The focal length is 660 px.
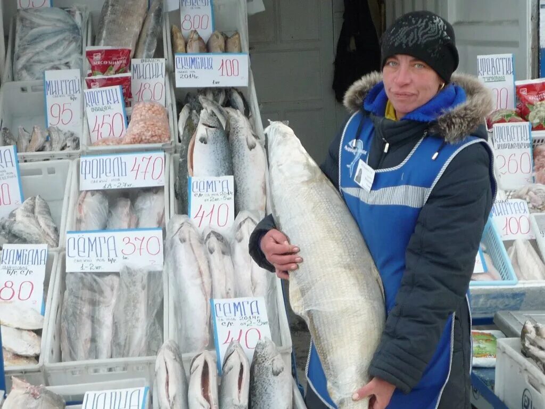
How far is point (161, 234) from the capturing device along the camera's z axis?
9.64ft

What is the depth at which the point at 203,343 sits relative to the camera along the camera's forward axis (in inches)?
102

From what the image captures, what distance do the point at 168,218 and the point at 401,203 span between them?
5.52 ft

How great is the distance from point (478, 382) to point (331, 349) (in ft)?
4.12

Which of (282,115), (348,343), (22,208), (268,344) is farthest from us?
(282,115)

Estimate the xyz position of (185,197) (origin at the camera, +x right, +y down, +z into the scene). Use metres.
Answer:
(-0.42, -0.03, 3.19)

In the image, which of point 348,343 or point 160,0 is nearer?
point 348,343

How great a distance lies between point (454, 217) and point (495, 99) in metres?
2.77

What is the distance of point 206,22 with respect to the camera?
4191mm

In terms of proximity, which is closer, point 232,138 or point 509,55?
point 232,138

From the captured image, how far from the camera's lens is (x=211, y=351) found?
2.33 meters

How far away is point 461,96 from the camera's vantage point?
67.4 inches

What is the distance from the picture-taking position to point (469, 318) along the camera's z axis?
6.11 feet

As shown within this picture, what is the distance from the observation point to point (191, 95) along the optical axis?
155 inches

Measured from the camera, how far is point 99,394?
2078 millimetres

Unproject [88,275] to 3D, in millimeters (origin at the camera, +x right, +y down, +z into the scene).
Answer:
(-784, 303, 2832)

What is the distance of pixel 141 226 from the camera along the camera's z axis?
10.4 ft

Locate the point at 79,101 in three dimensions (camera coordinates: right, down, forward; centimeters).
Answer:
(-111, -59, 382)

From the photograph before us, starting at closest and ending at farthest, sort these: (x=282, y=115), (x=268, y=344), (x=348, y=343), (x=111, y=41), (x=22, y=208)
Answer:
(x=348, y=343) → (x=268, y=344) → (x=22, y=208) → (x=111, y=41) → (x=282, y=115)

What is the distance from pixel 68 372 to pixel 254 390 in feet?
2.67

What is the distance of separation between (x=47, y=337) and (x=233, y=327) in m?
0.76

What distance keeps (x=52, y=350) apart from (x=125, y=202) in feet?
2.86

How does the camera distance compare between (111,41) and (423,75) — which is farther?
(111,41)
